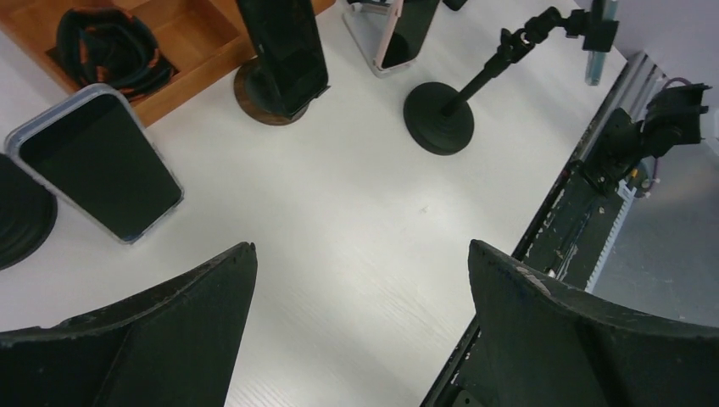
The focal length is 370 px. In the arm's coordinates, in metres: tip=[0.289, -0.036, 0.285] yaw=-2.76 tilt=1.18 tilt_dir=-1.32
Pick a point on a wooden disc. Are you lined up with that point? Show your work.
Wooden disc: pixel (273, 119)
Spot straight below the gripper: (285, 288)
Gap right in the image: about -0.026 m
Gap up in the image: about 0.198 m
Image right, in the arm's axes = (cos(yaw), sin(yaw)) = (cos(-2.76), sin(-2.76)) = (-0.928, -0.372)
Image up, in the arm's axes = (-sin(yaw), cos(yaw)) = (0.372, -0.928)
Move = gap right * image right + gap up * image up = -0.026 * (-0.928, -0.372) + 0.198 * (0.372, -0.928) = (0.098, -0.174) m
Goal = tip + move = (0.289, -0.036) + (0.098, -0.174) = (0.387, -0.210) m
Length of the move = sqrt(0.098^2 + (-0.174)^2) = 0.200 m
Lined up (within 0.02 m)? 0.200 >= 0.02, so no
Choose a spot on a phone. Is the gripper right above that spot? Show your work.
Phone: pixel (80, 147)
Spot straight below the gripper: (285, 288)
Gap right in the image: about -0.160 m
Gap up in the image: about 0.086 m
Image right, in the arm's axes = (cos(yaw), sin(yaw)) = (cos(-2.76), sin(-2.76)) = (-0.928, -0.372)
Image up, in the arm's axes = (-sin(yaw), cos(yaw)) = (0.372, -0.928)
Move = gap right * image right + gap up * image up = -0.160 * (-0.928, -0.372) + 0.086 * (0.372, -0.928) = (0.180, -0.020) m
Goal = tip + move = (0.289, -0.036) + (0.180, -0.020) = (0.469, -0.056) m
Length of the move = sqrt(0.180^2 + (-0.020)^2) = 0.181 m
Lined up (within 0.02 m)? 0.181 >= 0.02, so no
